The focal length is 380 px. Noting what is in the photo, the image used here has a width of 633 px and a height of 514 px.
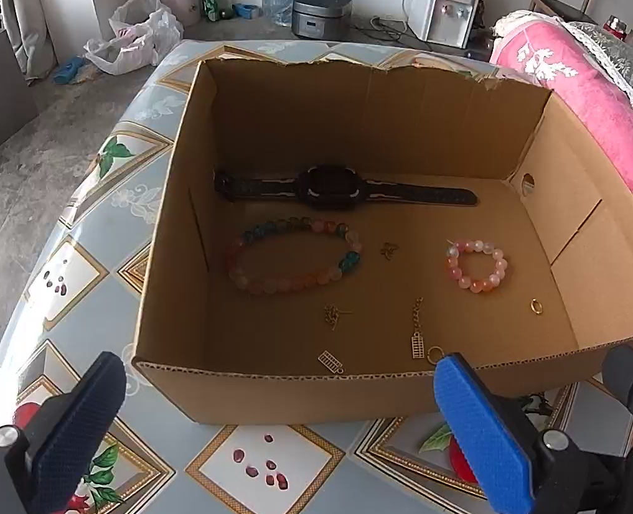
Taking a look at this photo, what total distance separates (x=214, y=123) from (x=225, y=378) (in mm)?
211

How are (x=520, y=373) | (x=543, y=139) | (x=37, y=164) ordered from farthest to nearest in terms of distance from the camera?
(x=37, y=164), (x=543, y=139), (x=520, y=373)

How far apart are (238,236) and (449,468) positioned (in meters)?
0.216

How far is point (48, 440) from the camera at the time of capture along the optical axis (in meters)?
0.059

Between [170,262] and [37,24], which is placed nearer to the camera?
[170,262]

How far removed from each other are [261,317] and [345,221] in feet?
0.337

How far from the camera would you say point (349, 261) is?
26.8 centimetres

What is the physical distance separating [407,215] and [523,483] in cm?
26.1

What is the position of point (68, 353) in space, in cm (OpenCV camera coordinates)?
(-16.5, 6.7, 21.2)

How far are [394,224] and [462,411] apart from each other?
0.219 metres

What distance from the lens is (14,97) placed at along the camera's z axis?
3.121 feet

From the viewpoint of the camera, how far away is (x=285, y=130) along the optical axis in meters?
0.285

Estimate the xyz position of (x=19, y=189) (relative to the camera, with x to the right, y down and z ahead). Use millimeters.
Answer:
(-893, -207, 889)

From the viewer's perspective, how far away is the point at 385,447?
8.08 inches

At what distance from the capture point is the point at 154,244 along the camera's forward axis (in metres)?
0.136

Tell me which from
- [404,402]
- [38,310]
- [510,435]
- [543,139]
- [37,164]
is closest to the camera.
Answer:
[510,435]

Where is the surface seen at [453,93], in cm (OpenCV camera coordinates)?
(11.1, -12.7, 26.9)

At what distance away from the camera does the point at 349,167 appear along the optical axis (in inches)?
12.62

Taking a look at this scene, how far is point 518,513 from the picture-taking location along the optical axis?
56 mm

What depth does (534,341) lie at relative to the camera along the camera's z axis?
9.83 inches

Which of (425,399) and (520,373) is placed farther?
(425,399)

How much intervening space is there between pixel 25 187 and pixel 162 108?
87.5 cm

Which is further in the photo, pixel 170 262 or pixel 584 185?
pixel 584 185
